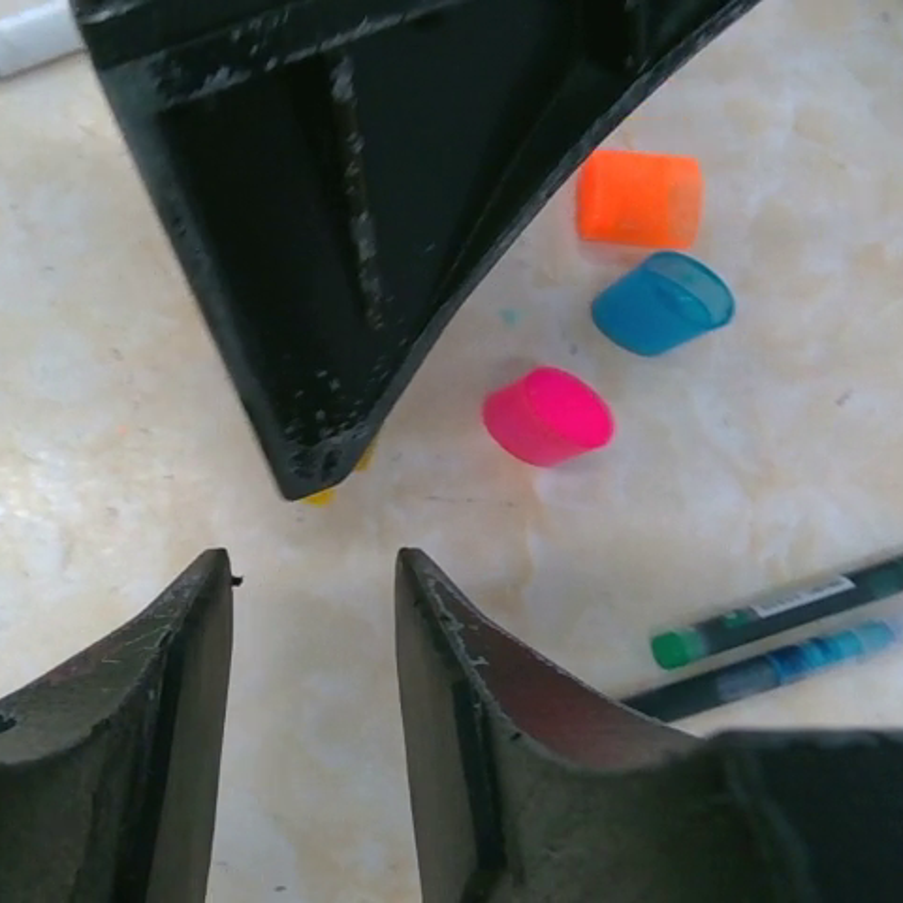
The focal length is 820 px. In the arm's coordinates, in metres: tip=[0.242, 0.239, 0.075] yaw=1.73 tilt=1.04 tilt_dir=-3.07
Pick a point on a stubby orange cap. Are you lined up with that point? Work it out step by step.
Stubby orange cap: at (638, 196)
Where the gripper would land, going straight down: (282, 575)
Offset right in the image ≈ 0.096 m
Offset up in the image ≈ 0.104 m
Image right, in the arm's axes = (cos(yaw), sin(yaw)) = (cos(1.73), sin(1.73)) = (-0.159, 0.987)
Image up, in the arm's axes = (-sin(yaw), cos(yaw)) = (-0.987, -0.159)
Move = offset right × image right + offset up × image up = 0.096 × (-0.159, 0.987) + 0.104 × (-0.987, -0.159) = (-0.118, 0.078) m
Target = tip + move = (0.242, 0.239) + (-0.118, 0.078) = (0.124, 0.317) m
Distance to move = √((-0.118)² + 0.078²) = 0.141 m
Lined up (within 0.02 m)? 0.141 ≥ 0.02, so no
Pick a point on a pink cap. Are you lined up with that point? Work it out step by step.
Pink cap: at (550, 422)
Where the gripper would land, going straight down: (282, 575)
Offset right in the image ≈ 0.060 m
Offset up in the image ≈ 0.036 m
Image right, in the arm's axes = (cos(yaw), sin(yaw)) = (cos(1.73), sin(1.73)) = (-0.159, 0.987)
Image up, in the arm's axes = (-sin(yaw), cos(yaw)) = (-0.987, -0.159)
Move = offset right × image right + offset up × image up = 0.060 × (-0.159, 0.987) + 0.036 × (-0.987, -0.159) = (-0.045, 0.053) m
Target = tip + move = (0.242, 0.239) + (-0.045, 0.053) = (0.197, 0.292) m
Distance to move = √((-0.045)² + 0.053²) = 0.070 m
Lined up (within 0.02 m)? 0.070 ≥ 0.02, so no
